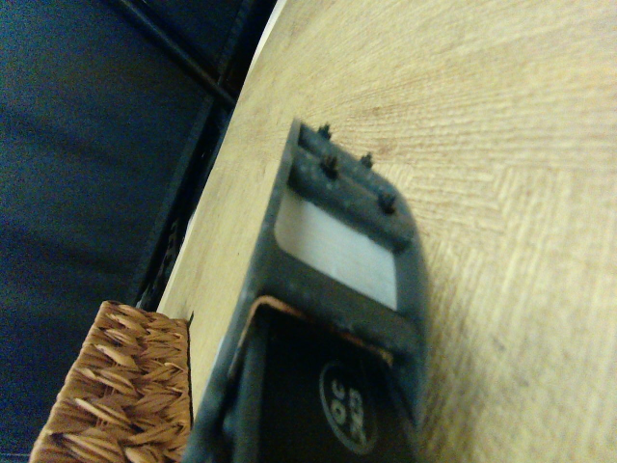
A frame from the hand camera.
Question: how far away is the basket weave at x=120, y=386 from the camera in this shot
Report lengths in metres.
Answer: Approx. 0.180 metres

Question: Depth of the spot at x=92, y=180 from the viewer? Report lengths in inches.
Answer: Approx. 24.3 inches

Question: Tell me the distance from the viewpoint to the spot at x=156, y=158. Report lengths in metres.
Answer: Approx. 0.675 metres

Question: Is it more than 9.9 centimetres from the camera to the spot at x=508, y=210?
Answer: No

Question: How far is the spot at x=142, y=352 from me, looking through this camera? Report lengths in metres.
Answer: Approx. 0.219 metres

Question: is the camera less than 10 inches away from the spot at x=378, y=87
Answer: Yes

